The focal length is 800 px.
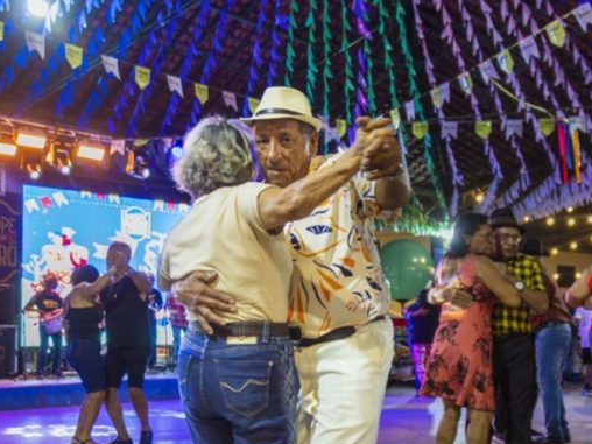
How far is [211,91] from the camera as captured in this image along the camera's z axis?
1574 centimetres

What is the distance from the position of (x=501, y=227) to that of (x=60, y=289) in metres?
12.2

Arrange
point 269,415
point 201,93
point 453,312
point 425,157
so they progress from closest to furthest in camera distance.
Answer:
point 269,415
point 453,312
point 201,93
point 425,157

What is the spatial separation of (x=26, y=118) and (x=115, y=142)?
2.61 metres

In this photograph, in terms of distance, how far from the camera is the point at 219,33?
44.2 feet

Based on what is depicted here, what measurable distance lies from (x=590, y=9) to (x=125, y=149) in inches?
352

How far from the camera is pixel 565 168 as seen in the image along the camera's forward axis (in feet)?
45.9

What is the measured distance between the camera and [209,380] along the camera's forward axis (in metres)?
2.15

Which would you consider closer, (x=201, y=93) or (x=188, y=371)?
(x=188, y=371)

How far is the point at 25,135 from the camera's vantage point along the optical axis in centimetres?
1435

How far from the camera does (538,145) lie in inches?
648

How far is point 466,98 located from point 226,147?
1346cm

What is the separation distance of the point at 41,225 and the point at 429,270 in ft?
24.5

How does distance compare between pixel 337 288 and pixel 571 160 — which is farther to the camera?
pixel 571 160

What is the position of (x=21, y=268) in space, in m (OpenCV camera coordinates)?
(-5.16, 0.88, 15.15)

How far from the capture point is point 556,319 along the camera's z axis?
6712mm

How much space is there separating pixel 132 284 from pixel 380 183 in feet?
13.6

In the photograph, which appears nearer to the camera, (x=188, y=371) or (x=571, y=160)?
(x=188, y=371)

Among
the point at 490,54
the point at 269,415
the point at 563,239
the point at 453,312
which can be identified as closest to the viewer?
the point at 269,415

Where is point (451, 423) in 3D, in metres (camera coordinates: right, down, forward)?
(0.86, 1.12, 4.39)

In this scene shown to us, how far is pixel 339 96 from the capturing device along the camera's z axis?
53.9 feet

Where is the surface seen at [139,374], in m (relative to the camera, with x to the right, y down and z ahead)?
(-1.25, 1.22, 6.42)

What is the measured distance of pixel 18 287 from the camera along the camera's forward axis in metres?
15.1
